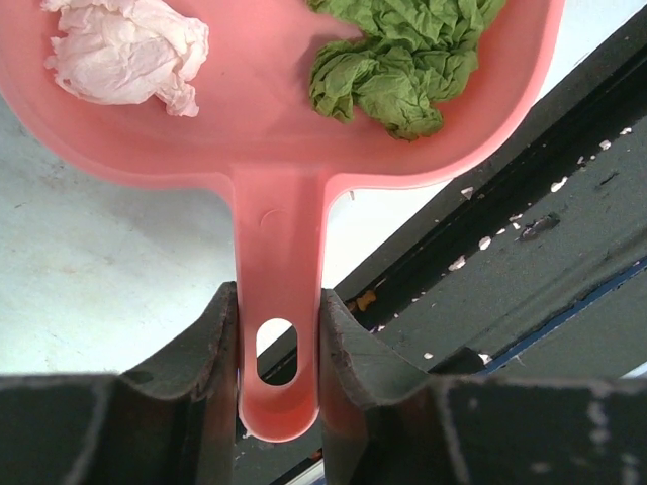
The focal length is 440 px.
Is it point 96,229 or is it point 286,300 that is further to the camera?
point 96,229

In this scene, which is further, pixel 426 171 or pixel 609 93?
pixel 609 93

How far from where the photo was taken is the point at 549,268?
7.36 inches

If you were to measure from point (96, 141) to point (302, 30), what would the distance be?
6.7 centimetres

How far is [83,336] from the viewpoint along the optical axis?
0.175 meters

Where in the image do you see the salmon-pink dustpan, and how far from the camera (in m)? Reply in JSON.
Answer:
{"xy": [264, 131], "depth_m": 0.134}

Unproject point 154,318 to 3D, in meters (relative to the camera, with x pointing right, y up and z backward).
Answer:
(-0.071, -0.032, -0.176)

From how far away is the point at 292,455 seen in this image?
23.1cm

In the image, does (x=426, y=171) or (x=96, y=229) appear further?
(x=96, y=229)

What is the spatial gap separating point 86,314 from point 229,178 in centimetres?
10.1

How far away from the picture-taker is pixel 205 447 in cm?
6.6

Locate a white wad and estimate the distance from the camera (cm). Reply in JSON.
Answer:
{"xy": [127, 51], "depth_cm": 11.2}

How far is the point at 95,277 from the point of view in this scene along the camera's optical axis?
0.530ft

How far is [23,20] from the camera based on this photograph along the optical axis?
102 mm

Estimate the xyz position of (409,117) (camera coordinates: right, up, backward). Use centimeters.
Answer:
(2.5, 3.6, -12.7)

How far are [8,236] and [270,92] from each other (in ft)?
0.356

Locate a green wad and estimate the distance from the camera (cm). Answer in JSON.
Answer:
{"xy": [400, 61], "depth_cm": 12.4}

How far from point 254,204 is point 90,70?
5.6 cm

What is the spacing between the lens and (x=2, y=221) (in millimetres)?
145

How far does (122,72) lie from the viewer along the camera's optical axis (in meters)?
0.113
